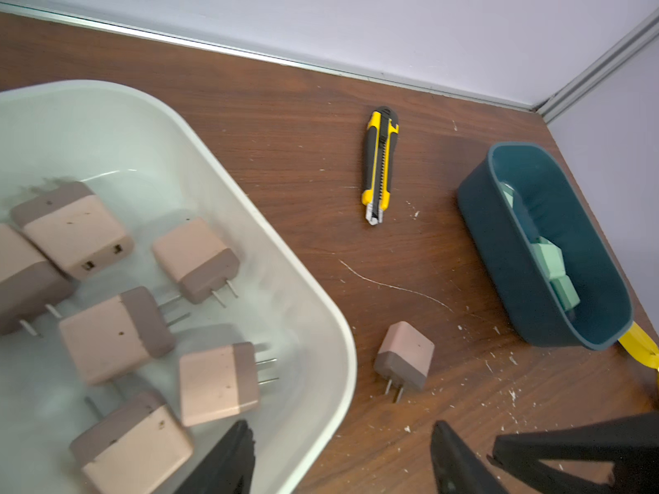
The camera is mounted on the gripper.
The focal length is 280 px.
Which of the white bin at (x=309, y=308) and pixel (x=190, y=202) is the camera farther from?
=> pixel (x=190, y=202)
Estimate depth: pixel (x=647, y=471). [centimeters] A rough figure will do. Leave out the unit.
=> 12
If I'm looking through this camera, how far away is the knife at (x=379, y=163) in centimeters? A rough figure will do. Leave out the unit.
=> 33
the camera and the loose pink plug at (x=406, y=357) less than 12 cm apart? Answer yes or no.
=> No
